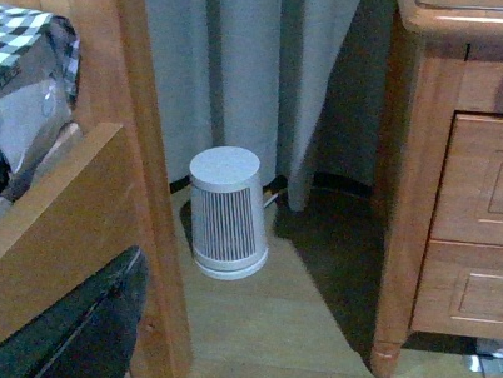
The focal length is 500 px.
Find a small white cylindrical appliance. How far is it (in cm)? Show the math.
Pixel: (229, 239)
Edges: (220, 146), (232, 280)
Size in the image = sqrt((232 - 220)**2 + (280 - 146)**2) = 135 px
True size ~ 22.5 cm
Distance = focal length * true size / size in the image = 500 * 22.5 / 135 = 83.3 cm
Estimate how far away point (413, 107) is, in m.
0.445
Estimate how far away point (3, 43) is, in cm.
32.9
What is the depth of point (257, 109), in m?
0.873
